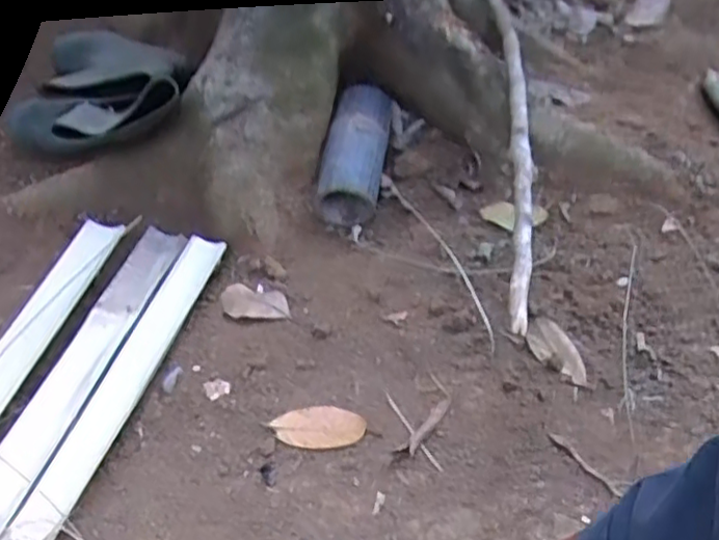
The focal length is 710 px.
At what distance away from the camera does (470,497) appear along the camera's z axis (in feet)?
2.461

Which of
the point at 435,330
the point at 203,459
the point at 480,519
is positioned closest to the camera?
the point at 480,519

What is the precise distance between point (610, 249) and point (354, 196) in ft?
1.247

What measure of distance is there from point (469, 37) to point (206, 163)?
1.535 ft

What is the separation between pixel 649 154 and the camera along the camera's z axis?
1134mm

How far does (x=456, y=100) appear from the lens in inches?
46.12

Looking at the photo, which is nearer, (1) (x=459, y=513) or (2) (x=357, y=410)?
(1) (x=459, y=513)

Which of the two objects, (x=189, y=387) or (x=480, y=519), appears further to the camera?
(x=189, y=387)

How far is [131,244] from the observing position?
1052 millimetres

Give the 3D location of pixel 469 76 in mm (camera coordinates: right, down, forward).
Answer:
(178, -315, 1148)

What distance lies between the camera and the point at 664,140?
1148 mm

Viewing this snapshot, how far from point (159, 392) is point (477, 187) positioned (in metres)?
0.580

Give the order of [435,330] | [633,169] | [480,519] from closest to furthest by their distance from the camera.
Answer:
[480,519] < [435,330] < [633,169]

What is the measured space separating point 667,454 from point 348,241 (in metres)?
0.529

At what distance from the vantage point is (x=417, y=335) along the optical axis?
36.07 inches

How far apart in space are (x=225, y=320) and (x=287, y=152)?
0.961ft

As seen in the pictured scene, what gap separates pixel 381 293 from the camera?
3.187 ft

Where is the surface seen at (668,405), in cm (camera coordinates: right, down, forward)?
(35.9, 15.7, 82.0)

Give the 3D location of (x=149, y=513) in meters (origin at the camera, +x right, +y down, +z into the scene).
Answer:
(-0.230, 0.266, 0.773)

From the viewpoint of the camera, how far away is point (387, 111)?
1.206 m

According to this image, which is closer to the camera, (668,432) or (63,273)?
(668,432)

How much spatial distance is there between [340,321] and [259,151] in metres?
0.300

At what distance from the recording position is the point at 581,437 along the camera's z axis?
0.796 m
